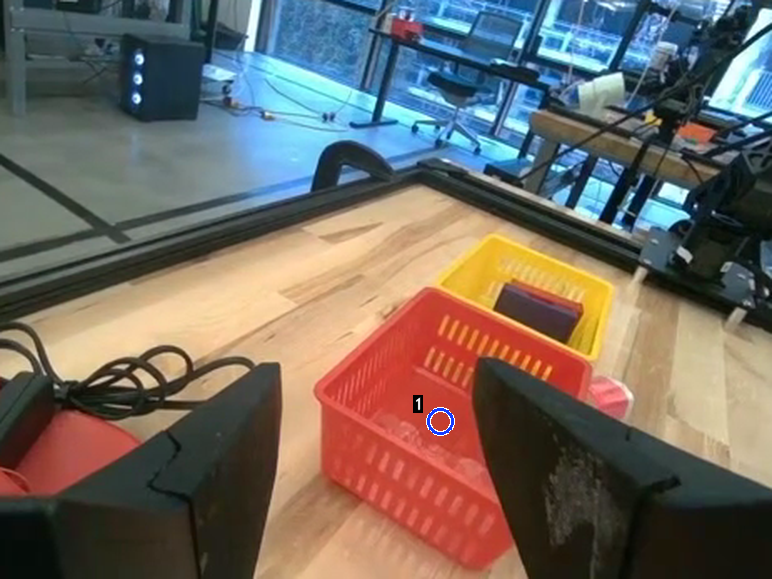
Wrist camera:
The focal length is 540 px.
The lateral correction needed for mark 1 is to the right.
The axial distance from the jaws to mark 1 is 19.4cm.
